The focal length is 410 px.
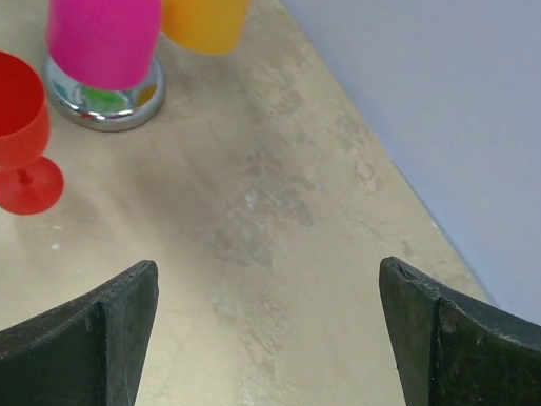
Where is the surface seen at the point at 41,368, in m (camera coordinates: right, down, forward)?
(-0.042, 0.030, 0.074)

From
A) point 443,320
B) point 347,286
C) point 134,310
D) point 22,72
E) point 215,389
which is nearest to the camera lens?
point 443,320

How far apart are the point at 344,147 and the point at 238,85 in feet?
0.594

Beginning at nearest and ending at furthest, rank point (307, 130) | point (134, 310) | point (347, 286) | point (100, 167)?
1. point (134, 310)
2. point (100, 167)
3. point (347, 286)
4. point (307, 130)

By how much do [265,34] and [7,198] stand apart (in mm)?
437

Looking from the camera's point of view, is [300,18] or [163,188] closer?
[163,188]

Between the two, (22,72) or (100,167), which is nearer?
(22,72)

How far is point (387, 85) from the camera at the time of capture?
0.614 metres

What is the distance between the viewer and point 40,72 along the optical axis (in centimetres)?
51.8

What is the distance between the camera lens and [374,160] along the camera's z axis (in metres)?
0.634

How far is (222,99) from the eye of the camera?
0.588 meters

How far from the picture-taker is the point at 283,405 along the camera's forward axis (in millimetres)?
459

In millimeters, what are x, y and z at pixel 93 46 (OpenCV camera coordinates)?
(-127, -112, 298)

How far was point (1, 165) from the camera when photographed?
1.134 feet

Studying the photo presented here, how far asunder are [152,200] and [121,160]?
6.3 centimetres

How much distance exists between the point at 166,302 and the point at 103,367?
377 millimetres

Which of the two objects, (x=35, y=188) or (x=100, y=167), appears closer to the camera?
(x=35, y=188)

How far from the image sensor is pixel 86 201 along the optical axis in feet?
1.563

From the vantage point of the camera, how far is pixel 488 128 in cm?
52.3

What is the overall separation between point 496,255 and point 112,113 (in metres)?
0.555

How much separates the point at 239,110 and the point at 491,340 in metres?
0.544

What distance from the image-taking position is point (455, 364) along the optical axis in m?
0.089

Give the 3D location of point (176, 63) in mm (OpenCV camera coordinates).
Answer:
(-132, -195, 586)
